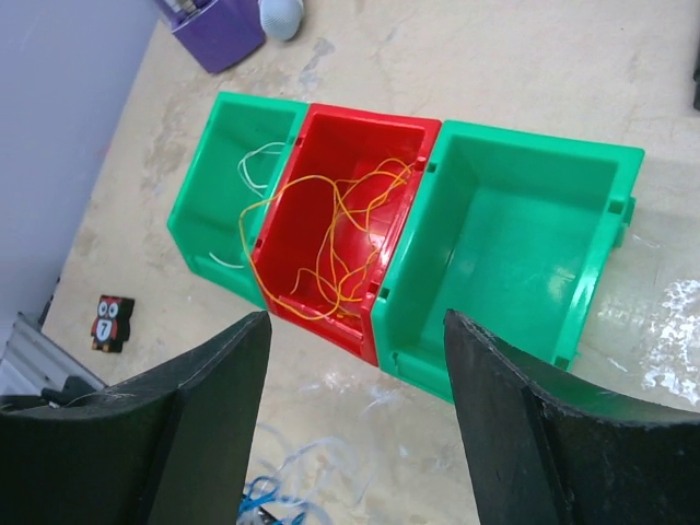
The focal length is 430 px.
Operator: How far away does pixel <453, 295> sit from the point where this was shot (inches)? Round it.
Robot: It's roughly 13 in from the lens.
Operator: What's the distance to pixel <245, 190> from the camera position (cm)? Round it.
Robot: 46 cm from the camera.
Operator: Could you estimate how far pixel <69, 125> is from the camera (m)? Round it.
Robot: Roughly 0.65 m.
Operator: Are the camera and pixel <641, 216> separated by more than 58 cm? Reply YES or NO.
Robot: NO
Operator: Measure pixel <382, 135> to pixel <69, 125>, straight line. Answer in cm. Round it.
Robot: Approximately 57 cm.
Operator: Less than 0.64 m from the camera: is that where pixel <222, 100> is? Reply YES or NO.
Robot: YES
